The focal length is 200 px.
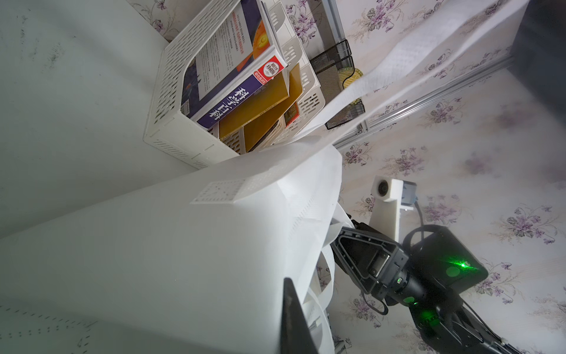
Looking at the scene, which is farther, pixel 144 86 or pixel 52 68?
pixel 144 86

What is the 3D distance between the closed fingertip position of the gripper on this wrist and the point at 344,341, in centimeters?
88.6

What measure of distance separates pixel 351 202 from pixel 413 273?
669mm

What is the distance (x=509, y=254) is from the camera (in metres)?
0.645

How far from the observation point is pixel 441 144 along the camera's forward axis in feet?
2.716

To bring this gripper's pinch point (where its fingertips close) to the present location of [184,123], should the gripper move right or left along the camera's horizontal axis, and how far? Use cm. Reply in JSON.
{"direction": "left", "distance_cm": 15.1}

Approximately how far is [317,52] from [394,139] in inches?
21.27

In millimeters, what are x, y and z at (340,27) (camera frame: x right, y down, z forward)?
(173, -386, 557)

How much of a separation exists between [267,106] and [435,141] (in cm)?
85.3

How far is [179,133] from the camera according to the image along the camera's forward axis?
1.084ft

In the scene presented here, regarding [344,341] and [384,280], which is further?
[344,341]

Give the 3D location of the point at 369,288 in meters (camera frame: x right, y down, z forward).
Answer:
(0.101, 0.120, 0.224)

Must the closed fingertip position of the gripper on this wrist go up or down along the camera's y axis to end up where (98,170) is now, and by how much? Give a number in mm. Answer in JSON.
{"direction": "up", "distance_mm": 55}

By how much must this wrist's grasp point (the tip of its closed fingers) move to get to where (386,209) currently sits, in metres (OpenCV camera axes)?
(0.144, -0.007, 0.172)

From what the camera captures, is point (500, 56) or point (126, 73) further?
point (500, 56)

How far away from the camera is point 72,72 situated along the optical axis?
27.6 cm

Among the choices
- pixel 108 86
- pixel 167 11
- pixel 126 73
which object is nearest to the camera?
pixel 108 86

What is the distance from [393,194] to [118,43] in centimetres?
51.7

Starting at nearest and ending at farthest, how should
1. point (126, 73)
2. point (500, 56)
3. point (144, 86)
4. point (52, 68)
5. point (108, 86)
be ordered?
point (52, 68)
point (108, 86)
point (126, 73)
point (144, 86)
point (500, 56)

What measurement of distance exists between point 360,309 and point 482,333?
57.7 cm

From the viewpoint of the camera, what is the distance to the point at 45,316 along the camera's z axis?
0.176 metres

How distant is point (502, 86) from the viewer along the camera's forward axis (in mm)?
790

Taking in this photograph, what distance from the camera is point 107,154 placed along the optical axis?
27.5cm

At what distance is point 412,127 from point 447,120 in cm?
12.4

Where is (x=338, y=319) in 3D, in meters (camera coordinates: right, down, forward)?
(0.232, 0.532, 0.782)

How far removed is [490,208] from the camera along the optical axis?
700 millimetres

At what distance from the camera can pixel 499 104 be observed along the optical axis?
2.557ft
